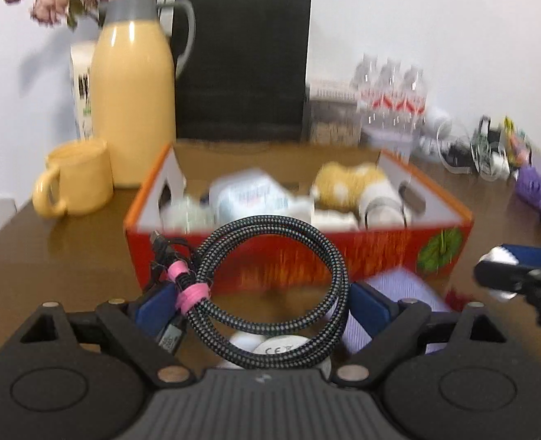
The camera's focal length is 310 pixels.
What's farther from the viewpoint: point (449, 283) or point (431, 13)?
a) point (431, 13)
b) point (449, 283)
a
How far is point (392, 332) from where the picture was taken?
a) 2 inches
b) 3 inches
b
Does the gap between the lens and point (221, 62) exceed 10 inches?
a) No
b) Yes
b
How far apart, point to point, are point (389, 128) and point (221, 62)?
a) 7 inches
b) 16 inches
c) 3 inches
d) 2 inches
b
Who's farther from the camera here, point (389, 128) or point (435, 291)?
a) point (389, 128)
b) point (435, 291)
a
